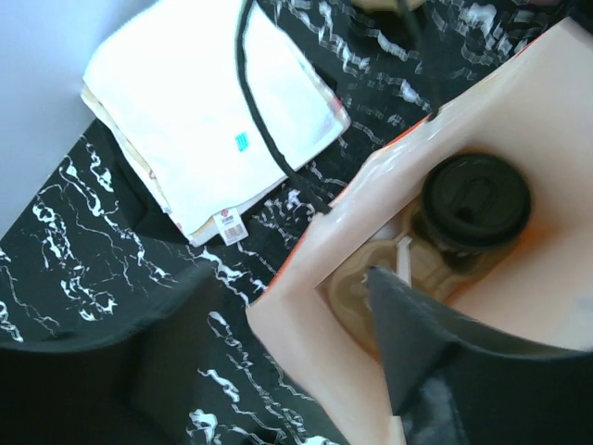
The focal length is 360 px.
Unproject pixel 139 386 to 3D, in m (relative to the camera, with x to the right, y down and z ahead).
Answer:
(-0.033, 0.034, 0.075)

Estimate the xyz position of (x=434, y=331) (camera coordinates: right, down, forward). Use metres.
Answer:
(0.031, 0.024, 0.081)

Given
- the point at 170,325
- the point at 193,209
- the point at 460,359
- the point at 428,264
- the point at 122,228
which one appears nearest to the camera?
the point at 460,359

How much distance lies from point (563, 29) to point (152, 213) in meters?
0.438

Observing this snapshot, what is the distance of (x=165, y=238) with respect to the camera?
464 mm

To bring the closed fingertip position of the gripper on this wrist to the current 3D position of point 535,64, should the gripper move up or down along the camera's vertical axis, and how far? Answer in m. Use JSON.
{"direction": "up", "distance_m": 0.107}

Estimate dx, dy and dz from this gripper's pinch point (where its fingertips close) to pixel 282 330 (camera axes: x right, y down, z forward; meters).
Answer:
(-0.006, 0.035, 0.039)

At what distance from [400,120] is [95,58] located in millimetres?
393

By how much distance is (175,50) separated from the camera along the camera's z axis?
1.460ft

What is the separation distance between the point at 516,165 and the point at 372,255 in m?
0.162

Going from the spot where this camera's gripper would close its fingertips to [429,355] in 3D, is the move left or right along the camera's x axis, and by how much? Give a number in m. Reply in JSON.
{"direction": "right", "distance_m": 0.032}

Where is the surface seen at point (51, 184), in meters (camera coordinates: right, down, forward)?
(-0.370, -0.063, 0.536)

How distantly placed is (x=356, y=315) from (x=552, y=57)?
28.6 cm

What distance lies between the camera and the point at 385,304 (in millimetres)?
120

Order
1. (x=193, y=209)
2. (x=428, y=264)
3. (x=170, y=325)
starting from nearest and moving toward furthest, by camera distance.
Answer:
(x=170, y=325) < (x=428, y=264) < (x=193, y=209)

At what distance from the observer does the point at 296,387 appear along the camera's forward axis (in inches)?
17.14

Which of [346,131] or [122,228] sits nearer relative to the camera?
[346,131]

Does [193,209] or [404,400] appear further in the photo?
[193,209]

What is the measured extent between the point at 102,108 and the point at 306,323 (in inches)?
16.33

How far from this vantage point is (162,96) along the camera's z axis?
0.450 meters

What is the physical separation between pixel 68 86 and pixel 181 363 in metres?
0.507

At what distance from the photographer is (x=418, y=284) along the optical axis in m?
0.384

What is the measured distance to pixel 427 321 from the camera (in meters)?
0.087

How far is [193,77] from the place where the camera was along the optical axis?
445 mm

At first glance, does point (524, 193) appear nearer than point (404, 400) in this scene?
No

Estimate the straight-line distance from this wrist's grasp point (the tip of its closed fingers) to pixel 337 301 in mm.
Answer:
257

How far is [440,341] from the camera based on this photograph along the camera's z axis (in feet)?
0.248
